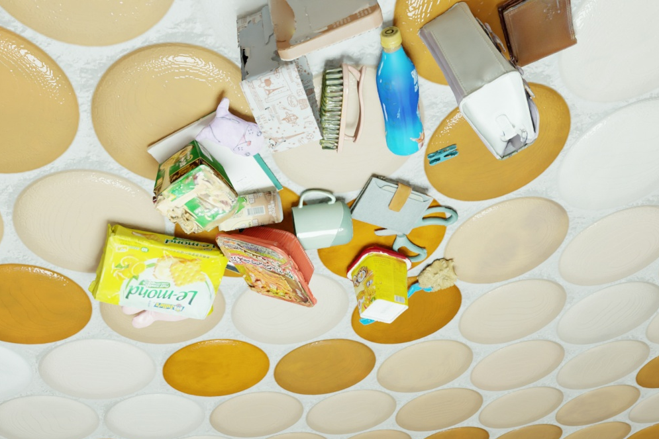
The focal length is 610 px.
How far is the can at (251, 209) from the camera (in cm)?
109.0
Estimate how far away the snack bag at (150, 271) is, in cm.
116.0
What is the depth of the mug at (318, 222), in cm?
113.7
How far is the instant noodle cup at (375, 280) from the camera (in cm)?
125.6
